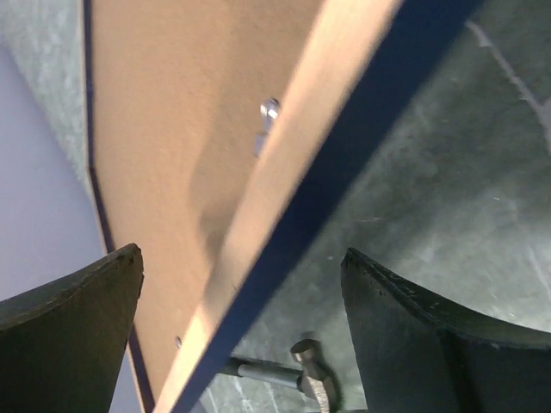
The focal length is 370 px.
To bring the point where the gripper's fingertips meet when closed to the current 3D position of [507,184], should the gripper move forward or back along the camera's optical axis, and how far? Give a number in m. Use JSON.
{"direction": "forward", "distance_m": 0.032}

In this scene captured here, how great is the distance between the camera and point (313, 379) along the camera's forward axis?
0.983 feet

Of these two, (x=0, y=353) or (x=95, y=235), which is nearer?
(x=0, y=353)

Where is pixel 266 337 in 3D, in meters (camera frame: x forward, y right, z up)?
(0.353, -0.009, -0.125)

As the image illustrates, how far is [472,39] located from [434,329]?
0.15 metres

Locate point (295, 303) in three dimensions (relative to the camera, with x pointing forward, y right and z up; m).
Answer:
(0.308, 0.016, -0.080)

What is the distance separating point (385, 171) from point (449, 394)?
0.538 feet

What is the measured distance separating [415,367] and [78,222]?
57.6 cm

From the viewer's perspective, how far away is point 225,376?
43.3cm

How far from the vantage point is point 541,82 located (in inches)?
6.29

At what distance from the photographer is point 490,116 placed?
176mm

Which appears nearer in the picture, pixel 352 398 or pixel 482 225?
pixel 482 225

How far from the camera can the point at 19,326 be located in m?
0.07

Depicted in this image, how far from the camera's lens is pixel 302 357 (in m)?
0.30

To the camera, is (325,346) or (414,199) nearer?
(414,199)

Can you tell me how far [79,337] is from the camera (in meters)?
0.09

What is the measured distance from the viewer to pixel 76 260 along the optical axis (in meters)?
0.53

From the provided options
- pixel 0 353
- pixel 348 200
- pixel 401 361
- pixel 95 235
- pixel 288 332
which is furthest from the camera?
pixel 95 235

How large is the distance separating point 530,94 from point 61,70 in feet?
1.69

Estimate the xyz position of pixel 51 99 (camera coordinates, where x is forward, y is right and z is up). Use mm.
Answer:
(529, -331, 158)

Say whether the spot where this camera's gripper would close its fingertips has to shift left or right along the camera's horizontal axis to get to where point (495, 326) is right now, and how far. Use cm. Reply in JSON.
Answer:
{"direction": "right", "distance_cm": 5.8}

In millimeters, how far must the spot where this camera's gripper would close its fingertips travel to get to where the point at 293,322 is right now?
190

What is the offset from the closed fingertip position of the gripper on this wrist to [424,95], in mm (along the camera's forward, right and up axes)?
(43, 89, 75)

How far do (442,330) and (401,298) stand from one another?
2.2 cm

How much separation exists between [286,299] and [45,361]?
249mm

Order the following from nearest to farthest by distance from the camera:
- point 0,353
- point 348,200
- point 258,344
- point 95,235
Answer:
point 0,353
point 348,200
point 258,344
point 95,235

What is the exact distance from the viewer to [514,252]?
188 millimetres
